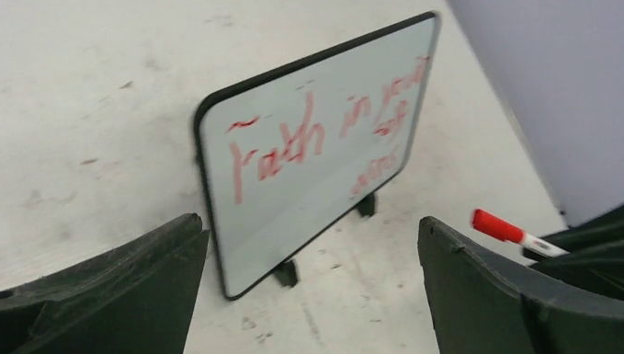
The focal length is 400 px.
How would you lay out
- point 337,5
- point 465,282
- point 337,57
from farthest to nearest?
point 337,5, point 337,57, point 465,282

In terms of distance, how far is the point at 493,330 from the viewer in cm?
8.0

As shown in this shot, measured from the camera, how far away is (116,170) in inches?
15.10

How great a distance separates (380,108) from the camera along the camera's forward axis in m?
0.408

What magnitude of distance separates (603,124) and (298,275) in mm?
645

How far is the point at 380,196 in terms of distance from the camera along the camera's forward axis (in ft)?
1.754

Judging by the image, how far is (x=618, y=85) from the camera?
0.677 metres

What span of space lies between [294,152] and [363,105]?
0.093m

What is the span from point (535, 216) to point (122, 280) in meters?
0.752

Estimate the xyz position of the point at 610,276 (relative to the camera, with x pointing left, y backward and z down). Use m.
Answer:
(-0.208, -0.268, 0.069)

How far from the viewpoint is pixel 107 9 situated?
0.437 meters

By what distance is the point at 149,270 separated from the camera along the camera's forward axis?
103mm

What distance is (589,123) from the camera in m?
0.725

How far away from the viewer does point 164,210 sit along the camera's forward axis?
0.393 meters

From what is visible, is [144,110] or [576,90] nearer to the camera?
[144,110]

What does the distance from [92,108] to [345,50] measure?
255 millimetres

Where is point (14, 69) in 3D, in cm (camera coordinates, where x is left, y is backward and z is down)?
(27.5, -37.1, -9.9)

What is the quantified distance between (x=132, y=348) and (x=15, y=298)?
0.105ft

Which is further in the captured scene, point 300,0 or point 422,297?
point 300,0

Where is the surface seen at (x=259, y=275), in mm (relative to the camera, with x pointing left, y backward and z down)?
(50, -386, 95)

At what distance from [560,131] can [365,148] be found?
555 millimetres

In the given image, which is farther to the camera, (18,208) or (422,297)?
(422,297)

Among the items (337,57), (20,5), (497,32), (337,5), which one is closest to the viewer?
(337,57)
